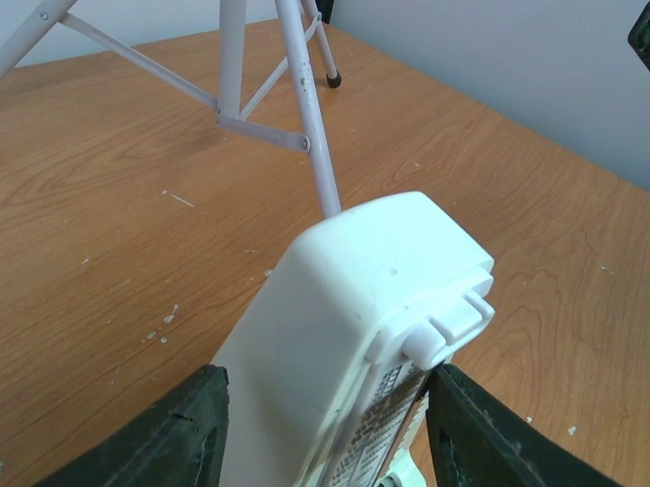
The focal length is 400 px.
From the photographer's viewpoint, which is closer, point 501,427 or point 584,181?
point 501,427

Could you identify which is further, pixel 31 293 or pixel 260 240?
pixel 260 240

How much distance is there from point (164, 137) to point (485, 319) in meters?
0.397

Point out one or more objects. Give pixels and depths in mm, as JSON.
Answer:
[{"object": "metronome", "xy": [354, 304], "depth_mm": 69}]

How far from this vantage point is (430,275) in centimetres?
7.5

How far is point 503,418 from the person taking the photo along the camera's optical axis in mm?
65

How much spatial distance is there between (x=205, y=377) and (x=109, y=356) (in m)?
0.200

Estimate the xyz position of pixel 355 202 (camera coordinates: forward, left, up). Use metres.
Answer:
(0.395, -0.034, 0.042)

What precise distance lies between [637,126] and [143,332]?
0.659m

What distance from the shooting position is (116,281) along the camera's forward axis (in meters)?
0.282

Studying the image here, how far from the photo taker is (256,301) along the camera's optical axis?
8.9 cm

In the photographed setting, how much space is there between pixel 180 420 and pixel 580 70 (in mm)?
681

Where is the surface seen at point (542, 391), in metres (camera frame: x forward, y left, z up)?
(0.295, -0.166, -0.110)

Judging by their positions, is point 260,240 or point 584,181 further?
point 584,181

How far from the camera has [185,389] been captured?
0.254 ft

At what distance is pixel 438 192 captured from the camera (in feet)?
1.432

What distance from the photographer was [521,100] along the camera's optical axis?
2.029ft

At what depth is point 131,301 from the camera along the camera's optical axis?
0.900 feet
